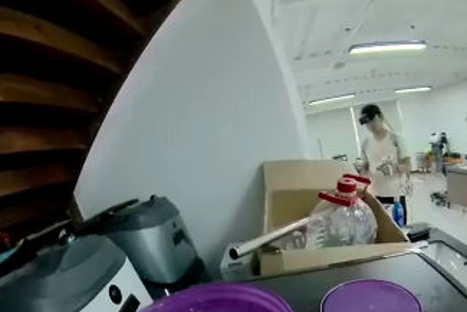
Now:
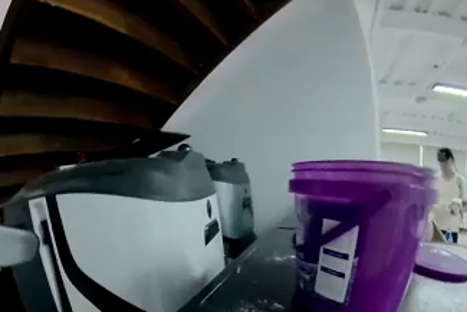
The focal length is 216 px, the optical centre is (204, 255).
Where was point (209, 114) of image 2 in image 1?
[123, 149]
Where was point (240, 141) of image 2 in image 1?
[164, 166]
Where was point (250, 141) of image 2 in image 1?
[170, 165]
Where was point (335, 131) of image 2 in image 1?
[253, 131]
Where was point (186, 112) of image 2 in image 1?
[98, 155]
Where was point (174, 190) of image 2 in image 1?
[55, 311]
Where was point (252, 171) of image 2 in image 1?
[178, 199]
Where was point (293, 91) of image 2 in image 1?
[199, 101]
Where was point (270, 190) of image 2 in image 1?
[205, 209]
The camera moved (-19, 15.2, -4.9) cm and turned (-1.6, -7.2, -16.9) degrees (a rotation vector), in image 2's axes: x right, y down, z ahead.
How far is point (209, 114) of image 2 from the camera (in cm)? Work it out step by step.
Same point in image 1: (123, 149)
Lens distortion: too large to triangulate
Depth by eye: about 140.9 cm
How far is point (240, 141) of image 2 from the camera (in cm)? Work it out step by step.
Same point in image 1: (164, 166)
Lens distortion: too large to triangulate
Depth by eye: about 140.6 cm
